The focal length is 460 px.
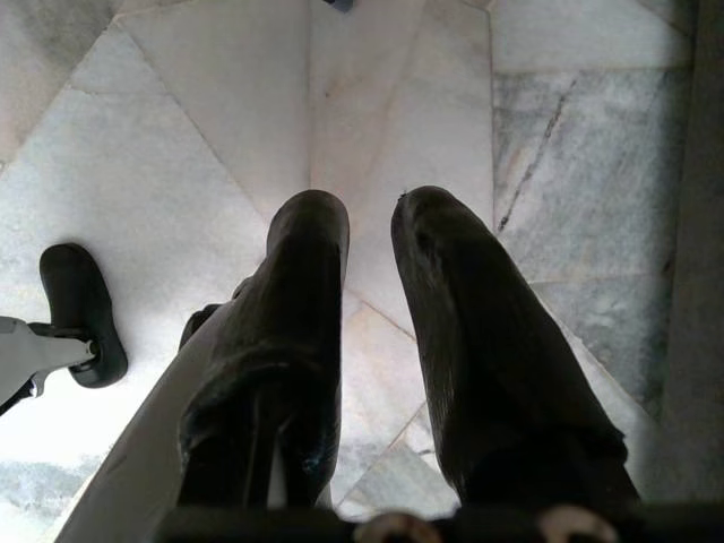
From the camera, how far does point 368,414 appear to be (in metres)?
0.679

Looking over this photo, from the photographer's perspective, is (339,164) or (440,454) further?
(339,164)

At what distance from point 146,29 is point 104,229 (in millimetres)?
261

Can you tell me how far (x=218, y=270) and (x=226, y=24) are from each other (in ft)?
1.046

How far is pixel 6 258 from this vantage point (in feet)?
1.959

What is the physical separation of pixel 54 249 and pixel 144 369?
193 mm

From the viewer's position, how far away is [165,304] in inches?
24.09

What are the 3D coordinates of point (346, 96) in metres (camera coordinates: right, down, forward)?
(-0.023, -0.222, 0.610)

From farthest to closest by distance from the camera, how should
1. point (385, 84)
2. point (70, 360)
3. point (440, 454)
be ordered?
point (385, 84) → point (70, 360) → point (440, 454)

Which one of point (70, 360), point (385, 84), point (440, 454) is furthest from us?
point (385, 84)

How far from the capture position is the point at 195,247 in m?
0.609

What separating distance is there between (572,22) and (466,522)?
0.730 m

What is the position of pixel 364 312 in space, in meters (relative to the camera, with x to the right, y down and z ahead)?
(0.001, 0.069, 0.655)

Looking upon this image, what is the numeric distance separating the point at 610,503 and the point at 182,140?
2.065 feet

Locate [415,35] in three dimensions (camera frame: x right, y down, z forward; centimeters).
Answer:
(6.9, -30.4, 61.2)

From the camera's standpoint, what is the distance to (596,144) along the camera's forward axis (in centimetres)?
64.9

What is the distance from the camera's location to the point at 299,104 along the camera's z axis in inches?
23.85

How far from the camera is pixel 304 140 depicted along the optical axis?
60.9cm

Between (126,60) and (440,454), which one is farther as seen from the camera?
(126,60)

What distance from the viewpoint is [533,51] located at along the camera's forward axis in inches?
24.76

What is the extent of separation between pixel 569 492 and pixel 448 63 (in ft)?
2.085

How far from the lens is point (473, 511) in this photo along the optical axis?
0.197 ft
